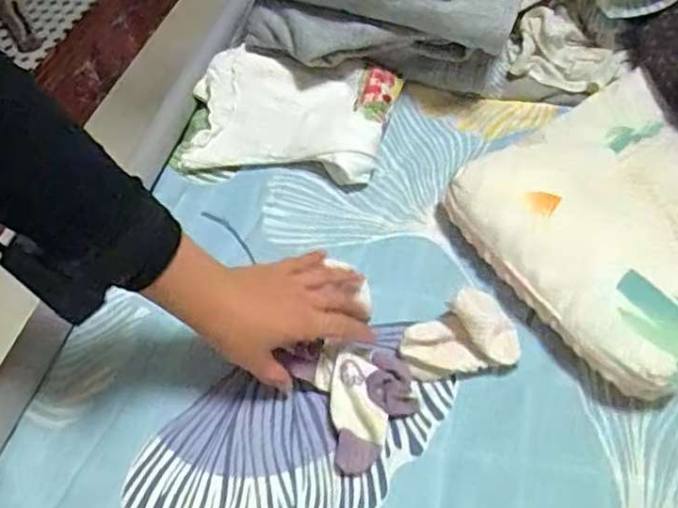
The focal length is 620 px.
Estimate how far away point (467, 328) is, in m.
0.497
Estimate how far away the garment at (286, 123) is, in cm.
67.2
